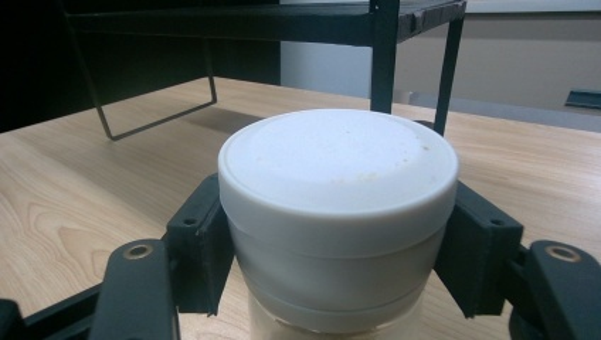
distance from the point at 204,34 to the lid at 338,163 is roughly 9.2 inches
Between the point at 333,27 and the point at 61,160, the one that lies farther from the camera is the point at 61,160.
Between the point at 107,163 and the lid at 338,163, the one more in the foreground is the lid at 338,163.
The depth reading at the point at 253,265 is 2.7 inches.
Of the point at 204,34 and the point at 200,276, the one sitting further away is the point at 204,34.
